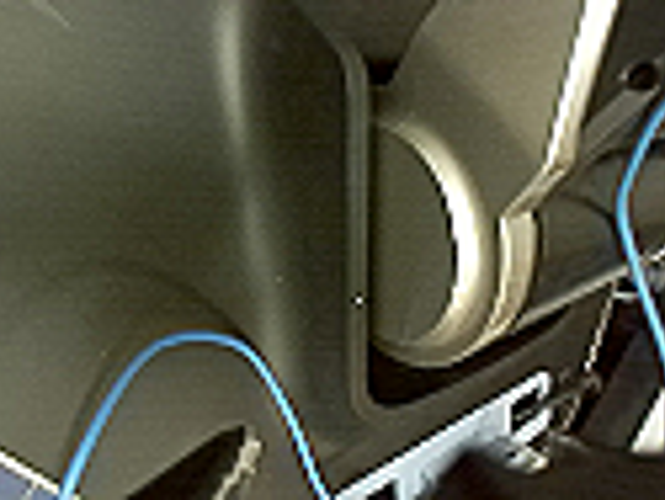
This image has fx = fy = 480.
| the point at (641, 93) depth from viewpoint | 0.145 m |
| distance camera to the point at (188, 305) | 0.204 m |
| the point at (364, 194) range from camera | 0.198 m |
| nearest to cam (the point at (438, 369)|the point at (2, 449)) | the point at (2, 449) |
